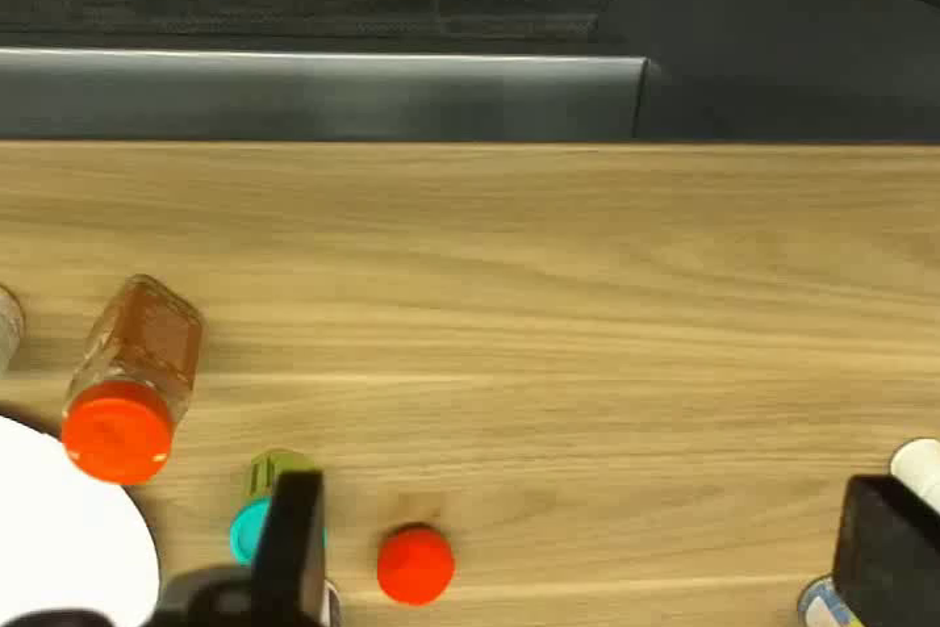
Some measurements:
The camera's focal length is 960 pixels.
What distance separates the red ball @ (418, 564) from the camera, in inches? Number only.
21.2
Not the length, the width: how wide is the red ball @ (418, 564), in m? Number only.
0.043
